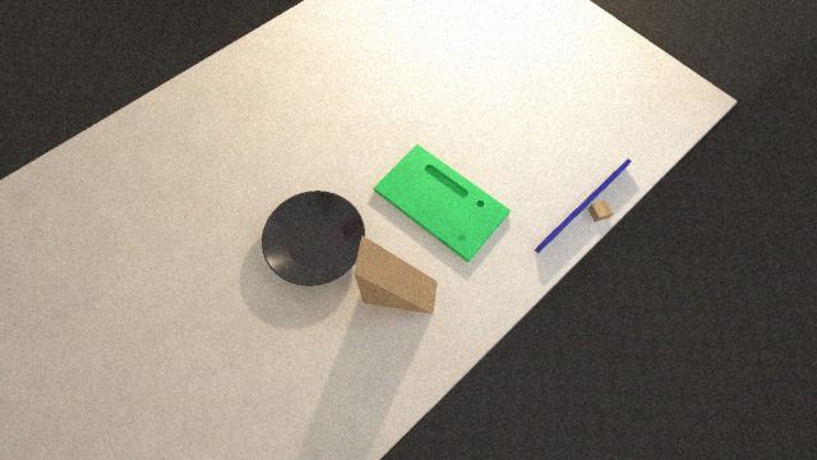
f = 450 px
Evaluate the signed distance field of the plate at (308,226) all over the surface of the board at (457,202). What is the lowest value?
around 2.1 inches
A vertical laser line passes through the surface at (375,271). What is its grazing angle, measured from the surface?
around 36 degrees
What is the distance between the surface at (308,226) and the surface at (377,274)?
around 8.4 inches
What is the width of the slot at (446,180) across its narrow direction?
around 0.7 inches
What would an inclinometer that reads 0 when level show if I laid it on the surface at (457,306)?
around 0 degrees
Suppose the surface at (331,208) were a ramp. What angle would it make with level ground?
around 29 degrees
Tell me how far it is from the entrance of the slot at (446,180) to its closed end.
around 0.5 inches
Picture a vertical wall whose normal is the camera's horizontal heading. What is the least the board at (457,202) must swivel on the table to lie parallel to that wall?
around 40 degrees
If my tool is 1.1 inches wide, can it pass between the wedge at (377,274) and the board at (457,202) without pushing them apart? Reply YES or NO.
YES
